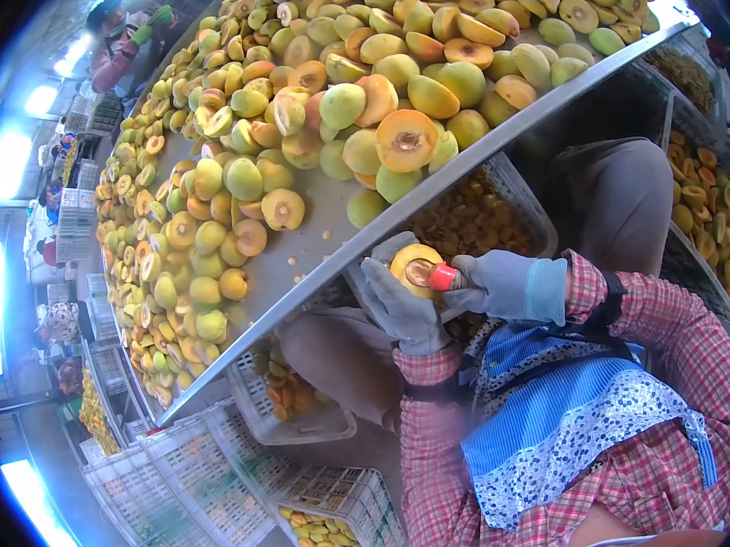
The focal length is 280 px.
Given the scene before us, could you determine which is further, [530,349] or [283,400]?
[283,400]

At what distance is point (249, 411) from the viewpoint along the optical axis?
0.662 meters

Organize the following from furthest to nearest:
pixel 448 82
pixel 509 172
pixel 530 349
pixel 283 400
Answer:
1. pixel 283 400
2. pixel 509 172
3. pixel 530 349
4. pixel 448 82

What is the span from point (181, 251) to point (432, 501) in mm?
574

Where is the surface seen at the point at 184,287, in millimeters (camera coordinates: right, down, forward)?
(-360, 28, 474)

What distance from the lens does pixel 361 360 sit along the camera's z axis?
35.4cm

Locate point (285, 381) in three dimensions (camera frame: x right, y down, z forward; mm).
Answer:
(-221, 295, 713)

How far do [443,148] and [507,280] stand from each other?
0.490ft

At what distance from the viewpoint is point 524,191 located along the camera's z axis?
1.287 feet

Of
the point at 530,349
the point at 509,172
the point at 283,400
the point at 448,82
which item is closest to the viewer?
the point at 448,82

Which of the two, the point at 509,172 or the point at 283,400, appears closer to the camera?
the point at 509,172

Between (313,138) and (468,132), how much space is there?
8.02 inches

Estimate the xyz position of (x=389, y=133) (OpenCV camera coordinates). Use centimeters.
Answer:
(2.2, -13.7, 25.1)

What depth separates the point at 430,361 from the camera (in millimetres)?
284

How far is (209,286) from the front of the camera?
1.397ft

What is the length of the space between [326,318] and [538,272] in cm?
29.5

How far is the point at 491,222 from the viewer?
1.718 feet

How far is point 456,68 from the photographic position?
0.251m

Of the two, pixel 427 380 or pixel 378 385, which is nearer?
pixel 427 380

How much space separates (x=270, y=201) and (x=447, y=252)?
40.8 cm

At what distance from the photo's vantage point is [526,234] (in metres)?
0.481

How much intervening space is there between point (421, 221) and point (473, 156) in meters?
0.347

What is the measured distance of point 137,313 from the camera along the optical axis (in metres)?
0.532
